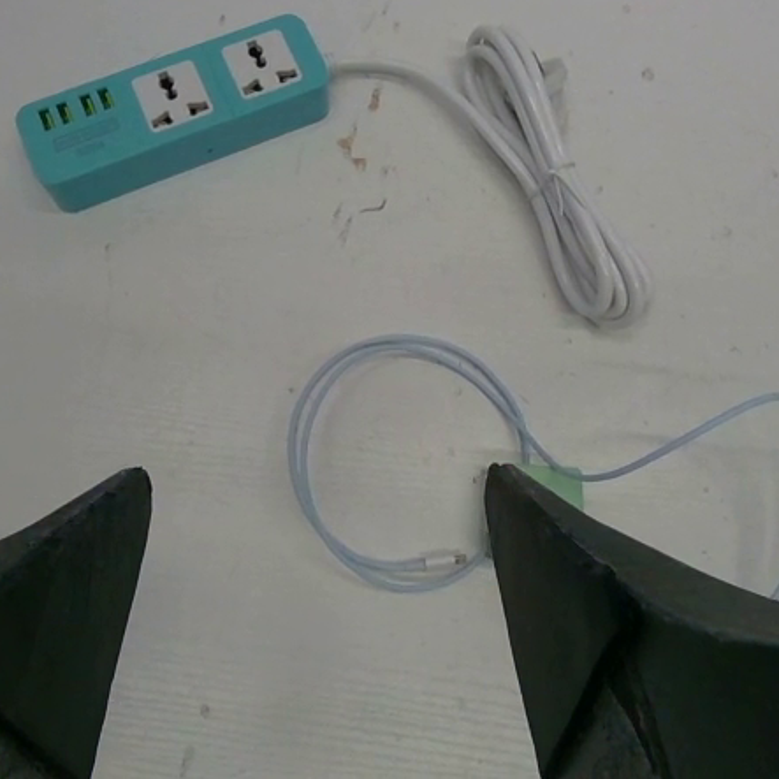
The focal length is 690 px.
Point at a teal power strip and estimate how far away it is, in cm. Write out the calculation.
Position in the image: (153, 120)
Edges: (32, 165), (322, 56)
Apparent size = √((322 − 32)² + (165 − 56)²) = 310 px
Physical size ≈ 15.7 cm
Distance from the camera = focal length × physical size ÷ apparent size = 690 × 15.7 ÷ 310 = 34.9 cm
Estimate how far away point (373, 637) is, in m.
0.32
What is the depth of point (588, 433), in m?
0.35
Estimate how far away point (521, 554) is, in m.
0.12
